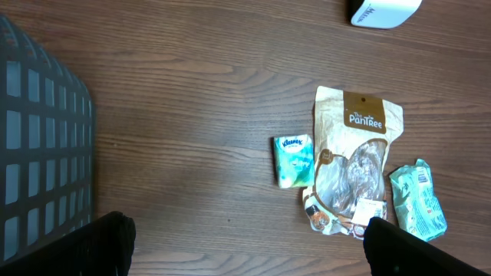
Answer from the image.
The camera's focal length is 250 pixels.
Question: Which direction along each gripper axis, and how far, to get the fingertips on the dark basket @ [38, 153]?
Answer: It's 17.0 cm to the left, 2.7 cm down and 10.4 cm forward.

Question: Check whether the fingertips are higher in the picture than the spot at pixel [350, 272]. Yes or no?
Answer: Yes.

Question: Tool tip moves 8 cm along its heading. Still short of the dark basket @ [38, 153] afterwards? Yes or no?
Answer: Yes.

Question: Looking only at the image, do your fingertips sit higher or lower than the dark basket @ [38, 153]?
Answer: In the image, the fingertips appear lower than the dark basket @ [38, 153].

